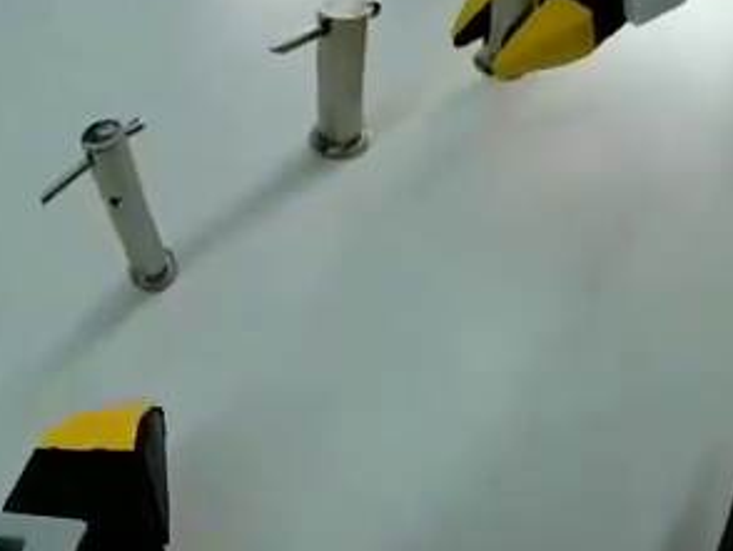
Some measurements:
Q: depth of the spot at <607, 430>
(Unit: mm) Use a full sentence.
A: Looking through the camera, the spot at <607, 430> is about 151 millimetres away.
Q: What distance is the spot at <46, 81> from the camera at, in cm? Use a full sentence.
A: From the lens, the spot at <46, 81> is about 24.9 centimetres away.
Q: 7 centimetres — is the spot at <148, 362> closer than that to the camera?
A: no
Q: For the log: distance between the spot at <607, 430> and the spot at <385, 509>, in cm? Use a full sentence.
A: The vector from the spot at <607, 430> to the spot at <385, 509> has a length of 7.3 centimetres.
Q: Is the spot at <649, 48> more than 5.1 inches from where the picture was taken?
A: yes
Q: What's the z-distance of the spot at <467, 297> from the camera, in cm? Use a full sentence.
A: In camera coordinates, the spot at <467, 297> has a depth of 18.2 centimetres.
